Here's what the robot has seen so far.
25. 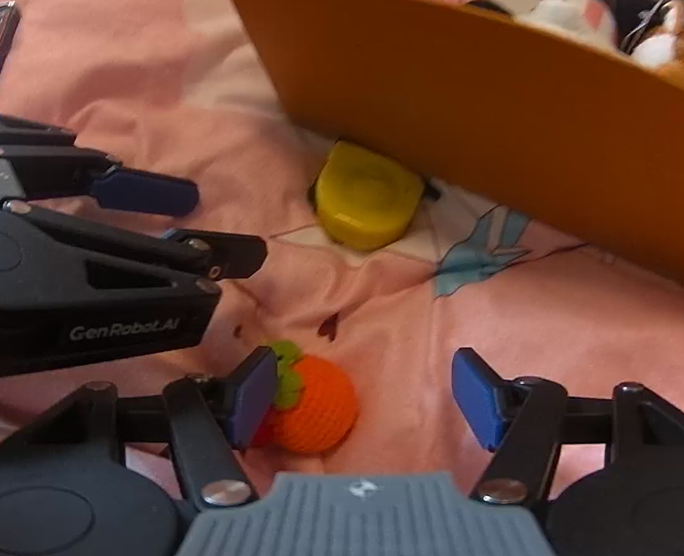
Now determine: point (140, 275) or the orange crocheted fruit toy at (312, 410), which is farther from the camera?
The orange crocheted fruit toy at (312, 410).
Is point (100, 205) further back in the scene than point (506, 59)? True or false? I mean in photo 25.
True.
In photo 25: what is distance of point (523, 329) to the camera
Approximately 19.7 cm.
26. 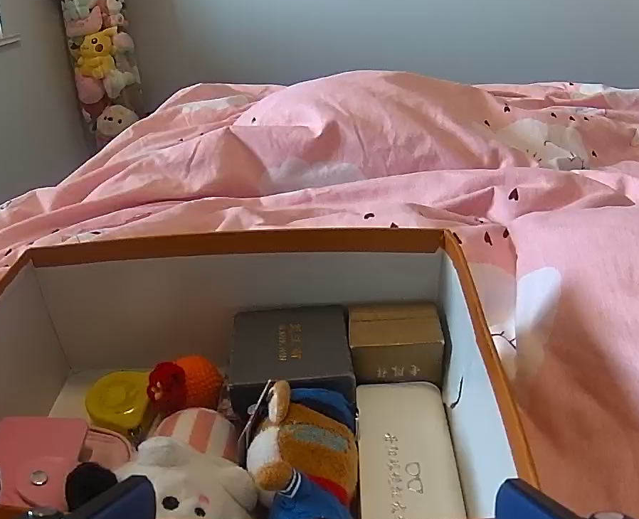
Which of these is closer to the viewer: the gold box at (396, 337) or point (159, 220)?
The gold box at (396, 337).
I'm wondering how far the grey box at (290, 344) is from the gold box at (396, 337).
Approximately 6.6 cm.
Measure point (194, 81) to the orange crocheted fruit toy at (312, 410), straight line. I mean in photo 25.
Approximately 19.1 cm.
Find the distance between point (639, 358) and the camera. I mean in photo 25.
Approximately 17.0 cm.
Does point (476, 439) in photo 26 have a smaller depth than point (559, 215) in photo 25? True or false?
False.
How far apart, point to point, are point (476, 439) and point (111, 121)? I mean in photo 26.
Approximately 210.2 cm.
